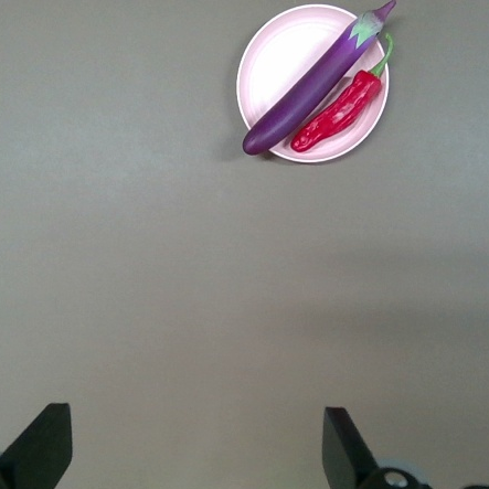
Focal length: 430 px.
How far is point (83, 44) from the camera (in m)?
0.595
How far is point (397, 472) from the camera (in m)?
0.106
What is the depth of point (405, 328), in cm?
63.4
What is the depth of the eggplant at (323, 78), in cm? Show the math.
Actual size ≈ 3.6 cm
Edge pixels: (312, 67), (332, 87)
Size in the image = √((332 − 312)² + (87 − 67)²) = 28 px
Depth = focal length × actual size / size in the image = 430 × 3.6 / 28 = 55.3 cm
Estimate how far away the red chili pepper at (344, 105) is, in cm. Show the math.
Actual size ≈ 15.6 cm
Edge pixels: (305, 150), (389, 56)
Size in the image = √((389 − 305)² + (150 − 56)²) = 126 px
Depth = focal length × actual size / size in the image = 430 × 15.6 / 126 = 53.2 cm
